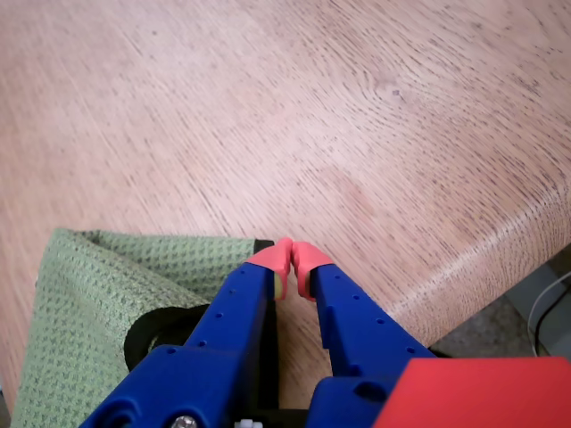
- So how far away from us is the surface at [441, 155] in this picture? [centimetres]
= 23.5
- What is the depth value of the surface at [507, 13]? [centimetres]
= 25.5
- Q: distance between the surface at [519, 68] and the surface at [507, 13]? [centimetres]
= 3.2
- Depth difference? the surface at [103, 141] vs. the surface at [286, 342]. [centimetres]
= 7.3
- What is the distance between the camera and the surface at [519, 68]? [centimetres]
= 24.1
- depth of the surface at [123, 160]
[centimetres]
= 28.5
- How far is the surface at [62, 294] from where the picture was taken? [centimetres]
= 22.8
